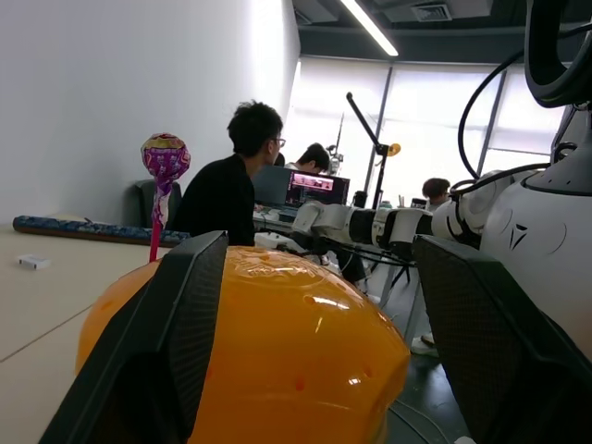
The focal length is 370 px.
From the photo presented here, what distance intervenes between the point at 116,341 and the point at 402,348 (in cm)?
11.4

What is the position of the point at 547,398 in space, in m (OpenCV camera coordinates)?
(0.043, 0.029, 0.060)

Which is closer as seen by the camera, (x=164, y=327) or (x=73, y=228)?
(x=164, y=327)

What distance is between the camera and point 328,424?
10.6 cm

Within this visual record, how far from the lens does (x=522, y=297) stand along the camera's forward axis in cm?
6.7

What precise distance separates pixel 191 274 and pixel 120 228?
0.931 metres

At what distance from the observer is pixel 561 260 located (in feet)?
0.717

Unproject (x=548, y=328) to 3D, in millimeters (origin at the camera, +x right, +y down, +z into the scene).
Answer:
(44, 18, 62)

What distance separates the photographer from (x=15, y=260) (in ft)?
2.120

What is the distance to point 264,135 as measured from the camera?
125.2 cm

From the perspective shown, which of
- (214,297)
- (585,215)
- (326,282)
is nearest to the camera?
(214,297)

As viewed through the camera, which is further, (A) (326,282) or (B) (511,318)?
(A) (326,282)

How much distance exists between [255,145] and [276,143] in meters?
0.081

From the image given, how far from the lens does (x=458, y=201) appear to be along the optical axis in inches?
15.12

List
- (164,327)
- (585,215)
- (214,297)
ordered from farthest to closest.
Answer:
(585,215), (214,297), (164,327)

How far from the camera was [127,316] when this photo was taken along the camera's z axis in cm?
6.4

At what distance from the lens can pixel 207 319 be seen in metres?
0.082

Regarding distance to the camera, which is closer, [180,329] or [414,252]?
[180,329]

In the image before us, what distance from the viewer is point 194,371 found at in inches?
2.81

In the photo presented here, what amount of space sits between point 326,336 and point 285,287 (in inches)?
0.92

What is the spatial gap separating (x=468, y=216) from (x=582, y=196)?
0.490 feet

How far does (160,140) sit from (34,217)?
0.865 m

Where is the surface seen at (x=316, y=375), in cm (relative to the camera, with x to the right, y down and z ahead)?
(0.8, 4.6, 10.9)
